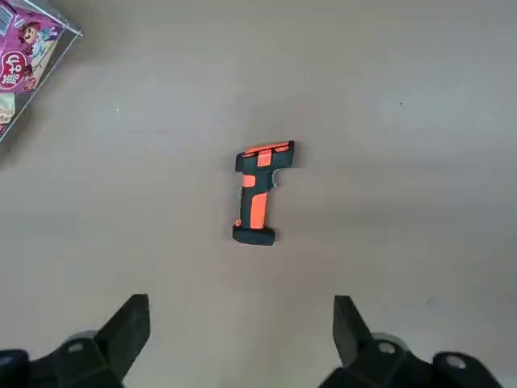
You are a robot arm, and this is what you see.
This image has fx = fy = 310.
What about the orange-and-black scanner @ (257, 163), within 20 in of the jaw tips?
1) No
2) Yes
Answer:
2)
